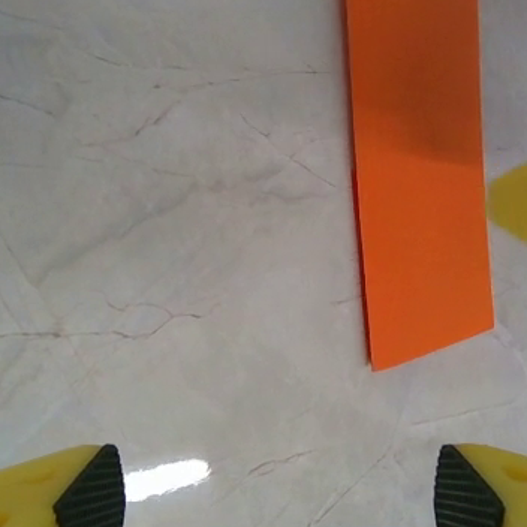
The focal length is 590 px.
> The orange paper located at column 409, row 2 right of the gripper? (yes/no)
yes
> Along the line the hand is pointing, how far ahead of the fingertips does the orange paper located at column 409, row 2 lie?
24.3 centimeters
